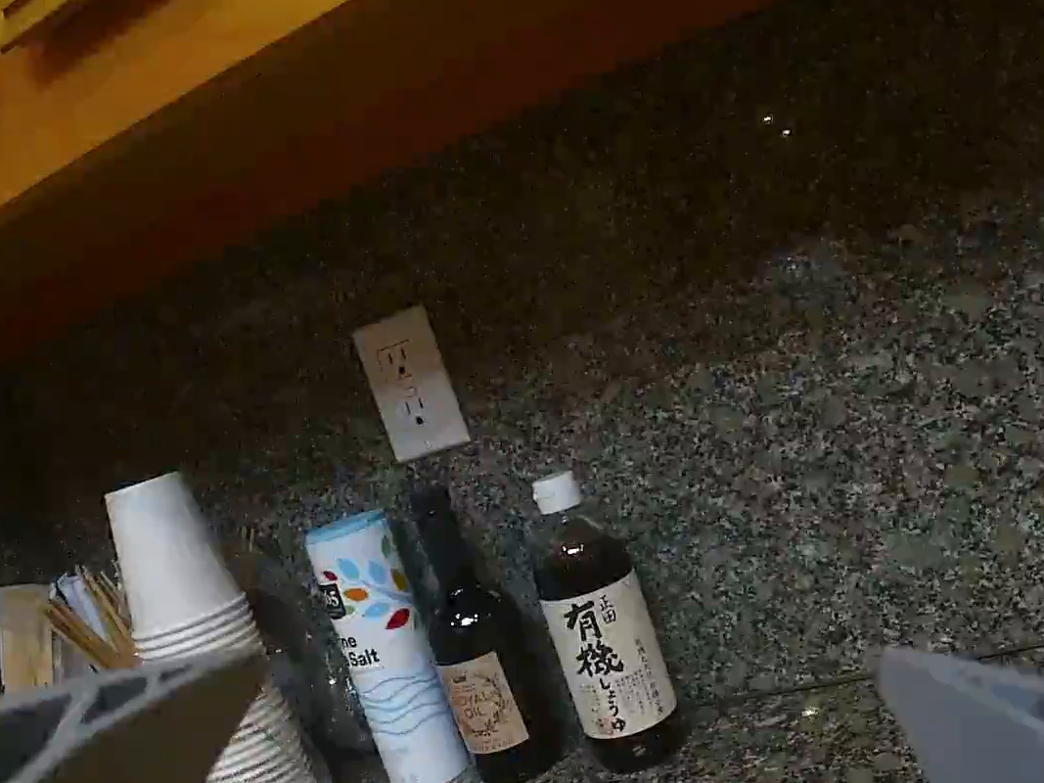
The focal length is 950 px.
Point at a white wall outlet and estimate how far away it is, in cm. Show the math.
Location: (398, 351)
Opposite edges: (385, 317), (435, 450)
Size in pixels = sqrt((435 - 385)^2 + (450 - 317)^2) = 142 px
Physical size ≈ 11.1 cm
Depth = focal length * physical size / size in pixels = 950 * 11.1 / 142 = 74.3 cm
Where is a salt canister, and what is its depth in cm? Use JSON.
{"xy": [355, 560], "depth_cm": 70.3}
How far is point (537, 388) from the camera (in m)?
0.701
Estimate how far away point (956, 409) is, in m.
0.602
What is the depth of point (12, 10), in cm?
43.6
